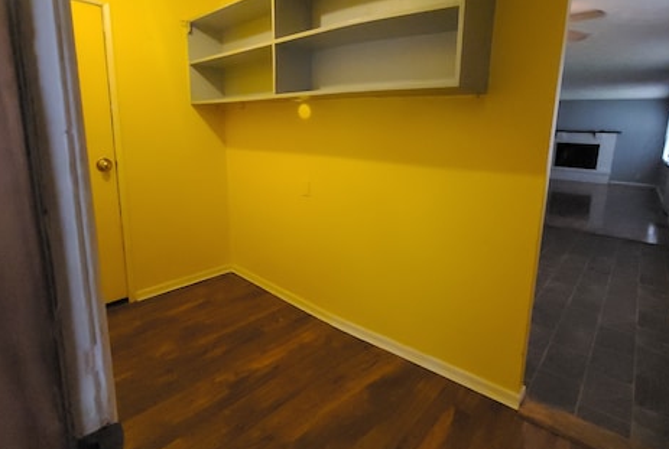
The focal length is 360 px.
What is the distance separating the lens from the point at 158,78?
270 centimetres

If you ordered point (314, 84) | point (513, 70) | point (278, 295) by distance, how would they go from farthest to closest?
point (278, 295) → point (314, 84) → point (513, 70)

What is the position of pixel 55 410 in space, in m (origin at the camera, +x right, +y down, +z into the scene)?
(-0.29, 0.20, 0.43)

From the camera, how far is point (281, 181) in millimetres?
2707

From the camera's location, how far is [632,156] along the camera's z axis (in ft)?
29.4

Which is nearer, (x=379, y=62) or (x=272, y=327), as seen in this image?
(x=379, y=62)

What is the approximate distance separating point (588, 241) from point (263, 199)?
375 centimetres

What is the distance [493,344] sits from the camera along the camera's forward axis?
1.77 meters

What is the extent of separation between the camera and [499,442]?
1580 millimetres

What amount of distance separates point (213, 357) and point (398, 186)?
1437 millimetres

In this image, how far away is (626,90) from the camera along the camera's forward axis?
7.39m

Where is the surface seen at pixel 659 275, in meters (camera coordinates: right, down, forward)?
(3.08, 0.47, 3.23)

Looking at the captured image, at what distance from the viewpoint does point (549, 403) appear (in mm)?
1783

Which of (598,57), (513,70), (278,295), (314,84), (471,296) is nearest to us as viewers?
(513,70)

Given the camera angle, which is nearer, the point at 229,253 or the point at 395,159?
the point at 395,159

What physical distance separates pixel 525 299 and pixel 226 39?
9.01 ft

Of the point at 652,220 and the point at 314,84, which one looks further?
the point at 652,220

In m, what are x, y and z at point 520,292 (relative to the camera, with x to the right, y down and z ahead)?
(0.86, 0.31, 1.62)

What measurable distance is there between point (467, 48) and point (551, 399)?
1.74 m

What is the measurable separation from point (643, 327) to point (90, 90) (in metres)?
4.08

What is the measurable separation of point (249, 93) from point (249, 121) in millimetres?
219

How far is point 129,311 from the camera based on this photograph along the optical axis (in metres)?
2.75

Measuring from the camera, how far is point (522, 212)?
5.09ft
